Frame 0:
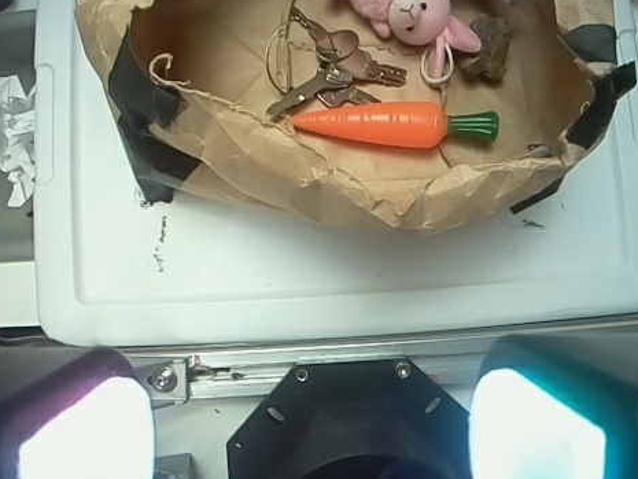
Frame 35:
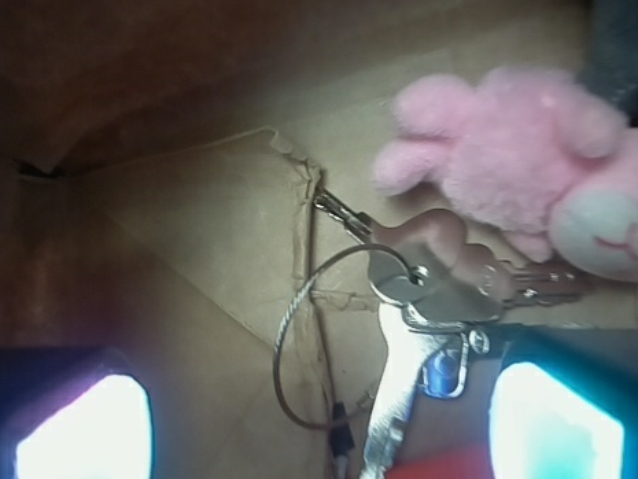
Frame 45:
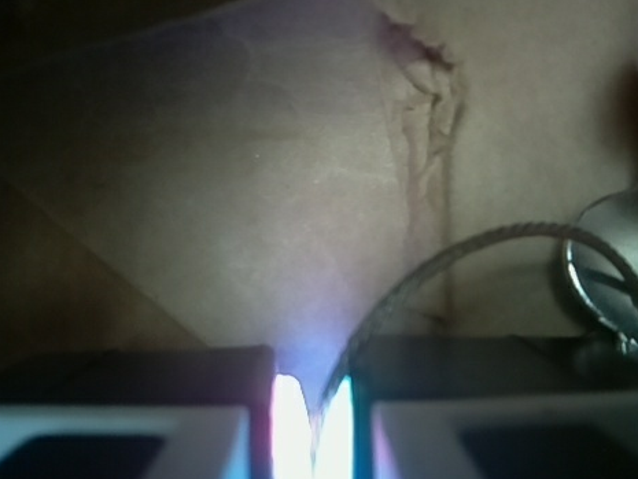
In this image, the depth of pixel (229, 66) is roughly 7.1 cm.
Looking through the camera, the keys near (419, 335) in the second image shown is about 13.1 cm away.
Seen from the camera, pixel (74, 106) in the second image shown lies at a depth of 13.3 cm.
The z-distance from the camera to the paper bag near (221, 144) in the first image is 17.6 cm.
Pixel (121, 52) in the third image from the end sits 17.1 cm from the camera.
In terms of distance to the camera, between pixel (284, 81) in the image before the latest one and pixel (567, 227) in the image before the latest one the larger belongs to pixel (284, 81) in the image before the latest one.
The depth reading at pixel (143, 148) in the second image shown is 15.8 cm.
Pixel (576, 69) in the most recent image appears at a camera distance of 6.5 cm.
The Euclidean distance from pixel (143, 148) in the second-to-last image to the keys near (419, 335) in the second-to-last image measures 11.2 cm.
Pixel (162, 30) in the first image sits 29.1 cm from the camera.
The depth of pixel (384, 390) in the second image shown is 13.2 cm.
